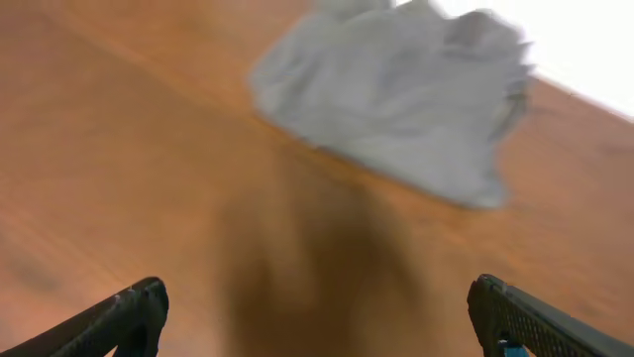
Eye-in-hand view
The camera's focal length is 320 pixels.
Q: How does the arm need to move the fingertips, in the gripper frame, to reach the grey cloth at (388, 82) (cm)? Tell me briefly.
A: 7.2cm to the right, 1.5cm up and 27.3cm forward, gripper frame.
